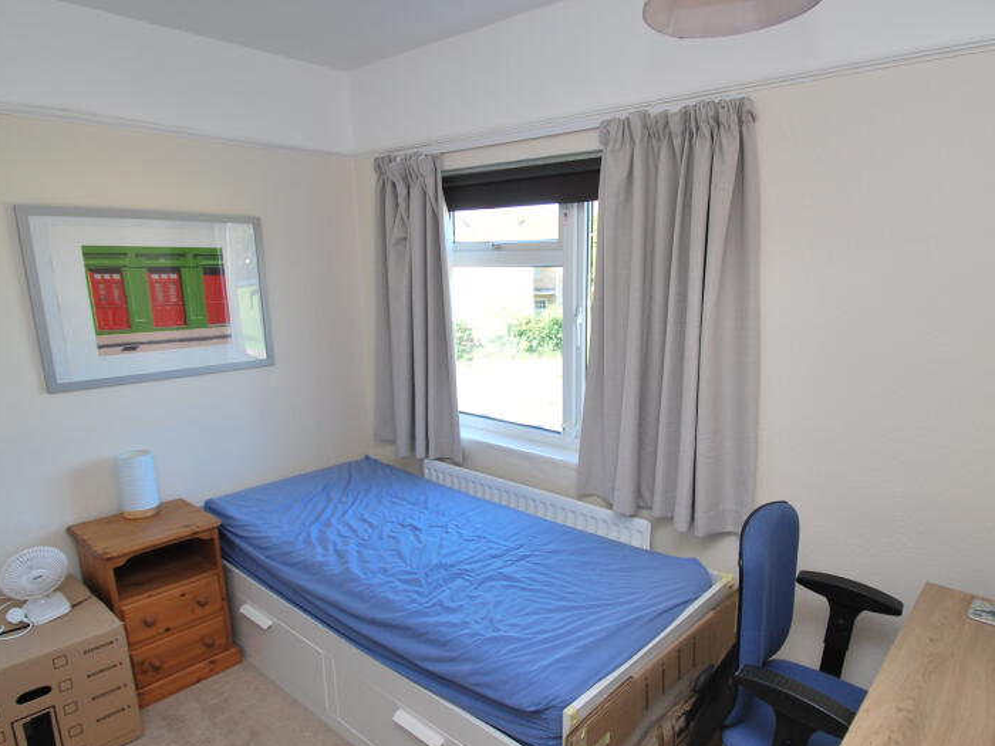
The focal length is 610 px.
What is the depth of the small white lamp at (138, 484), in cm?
241.9
